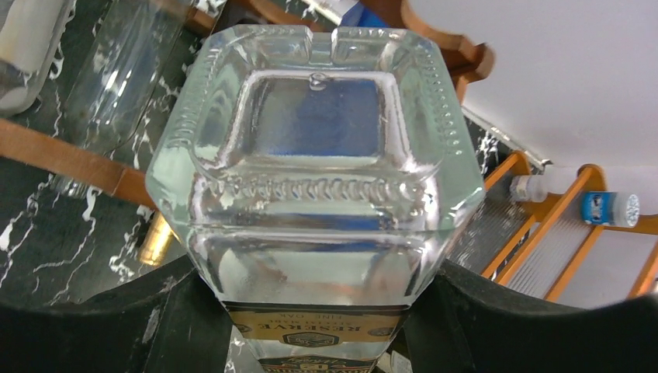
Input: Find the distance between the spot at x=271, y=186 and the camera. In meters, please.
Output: about 0.07 m
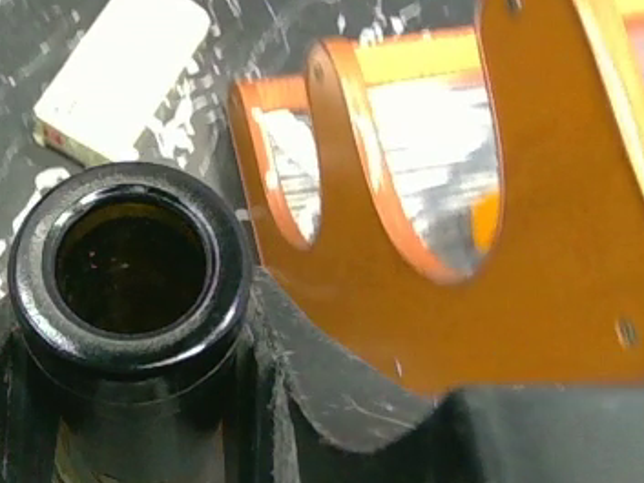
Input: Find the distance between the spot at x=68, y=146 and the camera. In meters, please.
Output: about 0.44 m
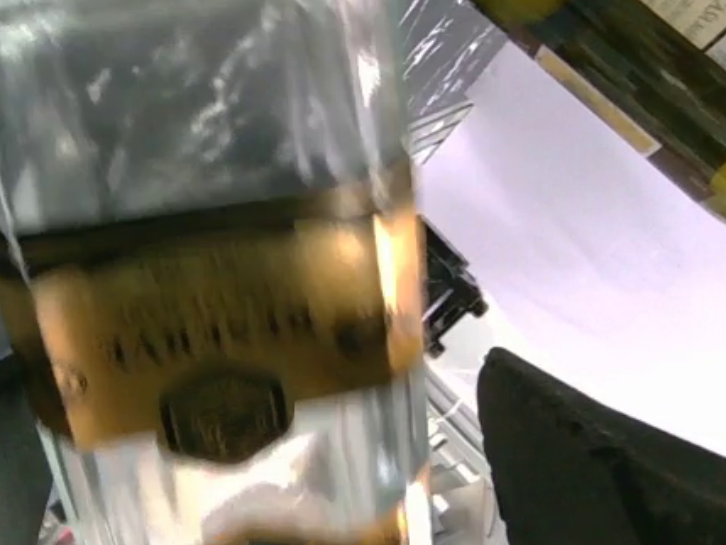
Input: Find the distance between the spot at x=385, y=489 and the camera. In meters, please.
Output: about 0.12 m
